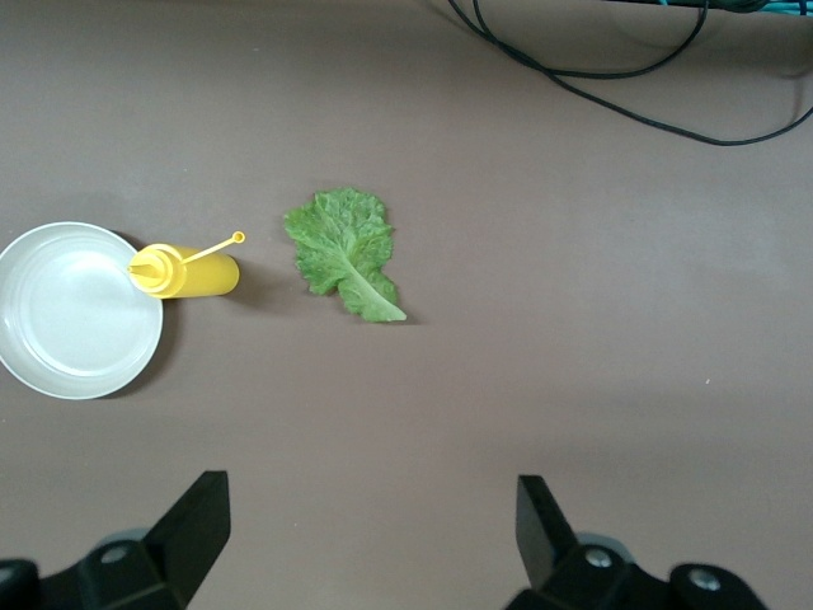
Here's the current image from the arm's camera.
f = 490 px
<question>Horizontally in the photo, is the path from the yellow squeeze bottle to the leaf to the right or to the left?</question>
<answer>right</answer>
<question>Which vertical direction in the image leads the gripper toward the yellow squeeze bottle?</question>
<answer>up</answer>
